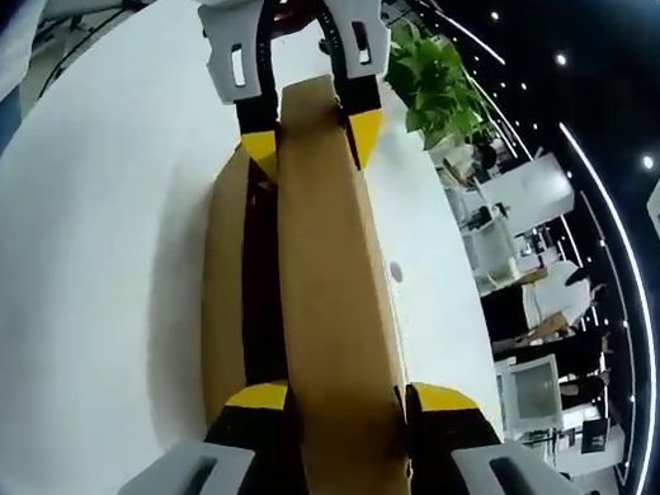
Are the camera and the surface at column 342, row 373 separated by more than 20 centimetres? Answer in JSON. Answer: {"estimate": false}
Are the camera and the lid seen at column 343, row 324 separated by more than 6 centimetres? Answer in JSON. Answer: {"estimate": true}
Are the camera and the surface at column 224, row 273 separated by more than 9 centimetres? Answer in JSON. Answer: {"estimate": true}
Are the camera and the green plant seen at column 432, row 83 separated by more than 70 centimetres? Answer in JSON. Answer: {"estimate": false}
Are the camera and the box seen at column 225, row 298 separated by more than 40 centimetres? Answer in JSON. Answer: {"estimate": false}
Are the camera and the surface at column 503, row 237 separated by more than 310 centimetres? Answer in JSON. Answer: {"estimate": false}
